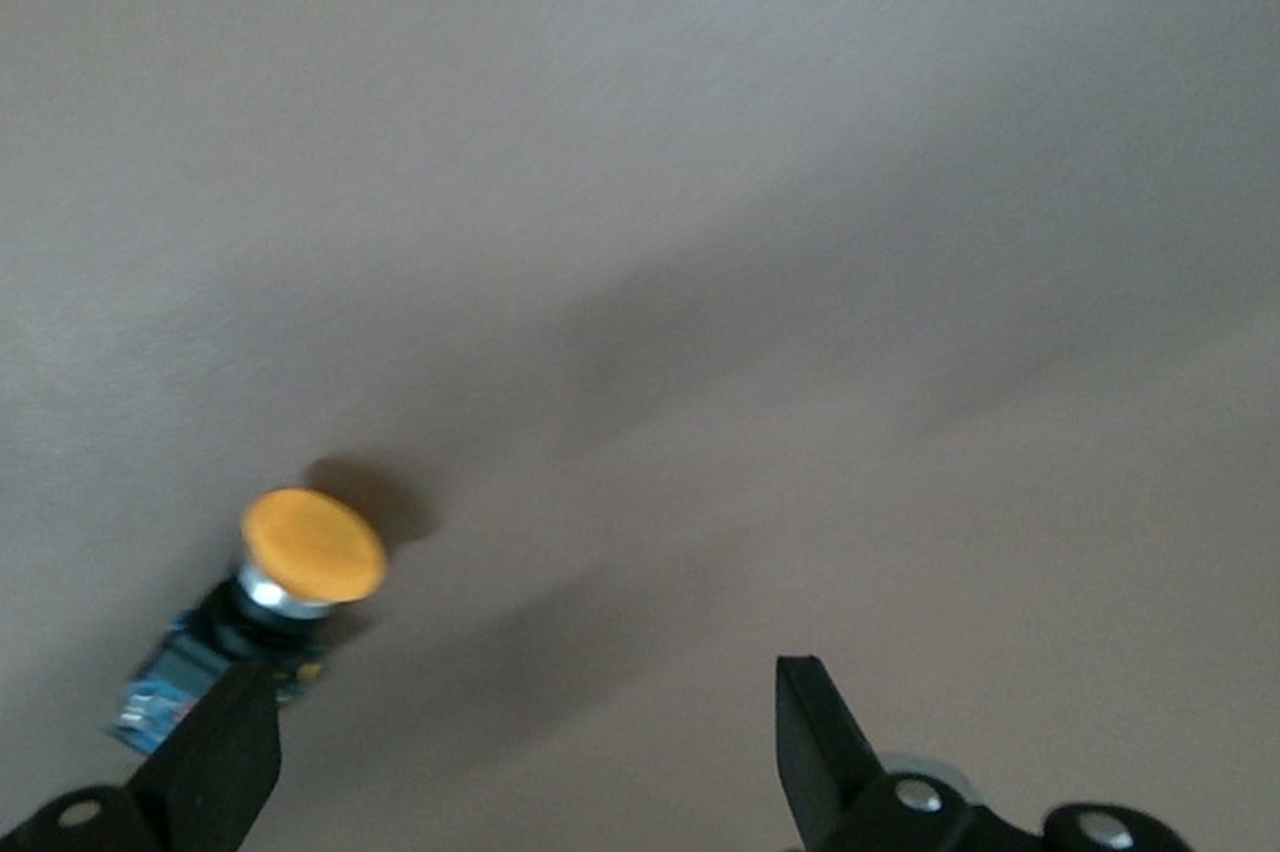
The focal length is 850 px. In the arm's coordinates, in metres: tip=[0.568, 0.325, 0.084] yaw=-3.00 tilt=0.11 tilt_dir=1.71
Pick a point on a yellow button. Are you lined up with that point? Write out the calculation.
Yellow button: pixel (306, 539)
Spot straight below the gripper: (542, 505)
Error right in the image ≈ -0.061 m
Error up in the image ≈ 0.003 m
Image right, in the arm's axes = (cos(yaw), sin(yaw)) = (cos(-3.00), sin(-3.00)) = (-0.990, -0.141)
Image up, in the arm's axes = (-sin(yaw), cos(yaw)) = (0.141, -0.990)
Move = error right * image right + error up * image up = -0.061 * (-0.990, -0.141) + 0.003 * (0.141, -0.990) = (0.061, 0.006) m
New position = tip + move = (0.568, 0.325) + (0.061, 0.006) = (0.629, 0.331) m
Distance to move = sqrt(0.061^2 + 0.006^2) = 0.061 m
Lined up (within 0.02 m)? 0.061 >= 0.02, so no
